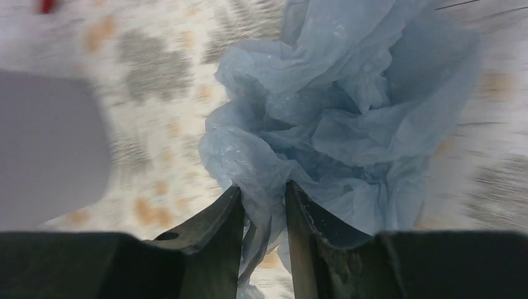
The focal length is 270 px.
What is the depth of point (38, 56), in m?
0.437
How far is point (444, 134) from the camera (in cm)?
15.6
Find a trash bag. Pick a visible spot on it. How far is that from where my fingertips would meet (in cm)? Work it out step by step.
Where the fingertips would meet: pixel (265, 185), depth ≈ 14.9 cm
Trash bag: pixel (348, 91), depth ≈ 15.5 cm
Forward = object depth - fingertip depth = 15.5 - 14.9 = 0.6 cm
Right of the fingertips ≈ 4.8 cm
Down from the fingertips ≈ -5.3 cm
Distance = √(forward² + right² + down²) = √(0.6² + 4.8² + (-5.3)²) = 7.2 cm
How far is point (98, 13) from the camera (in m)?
0.340
